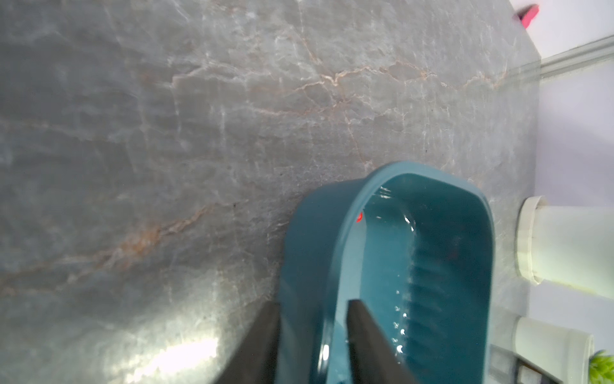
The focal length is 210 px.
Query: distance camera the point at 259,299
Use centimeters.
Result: about 13.0 cm
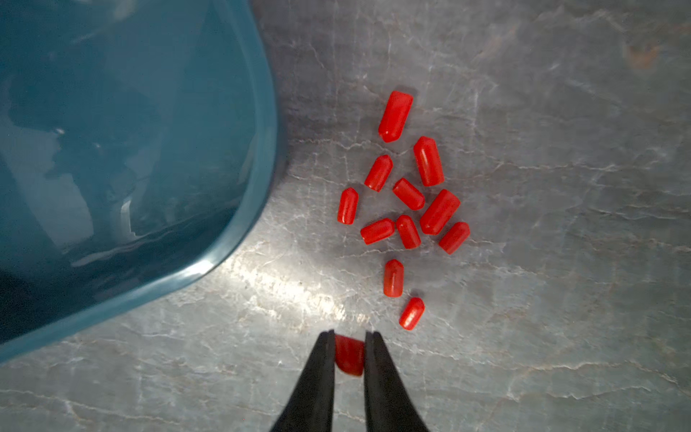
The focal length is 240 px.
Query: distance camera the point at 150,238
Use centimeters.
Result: about 13.4 cm
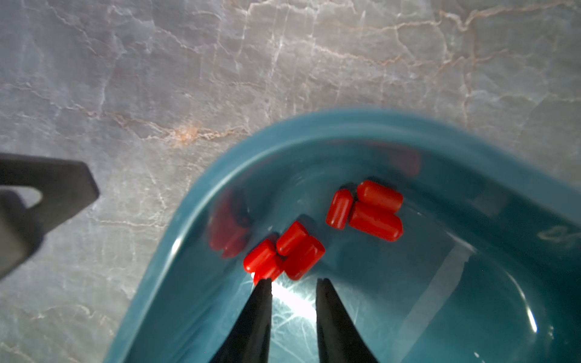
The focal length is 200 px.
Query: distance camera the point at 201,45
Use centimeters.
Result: about 11.3 cm
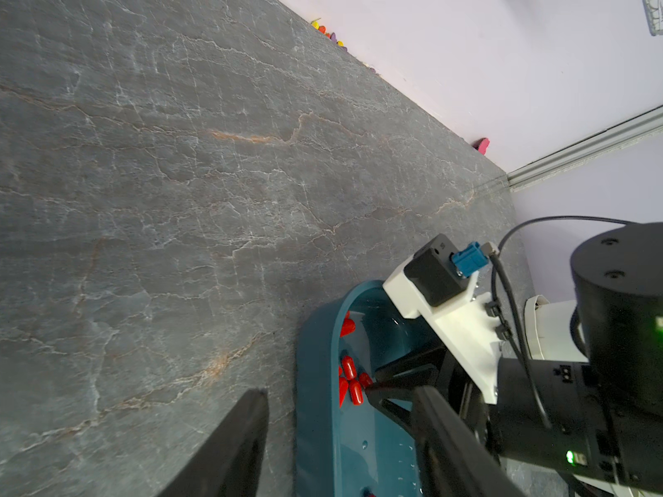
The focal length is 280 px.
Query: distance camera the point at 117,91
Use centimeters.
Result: about 18.8 cm
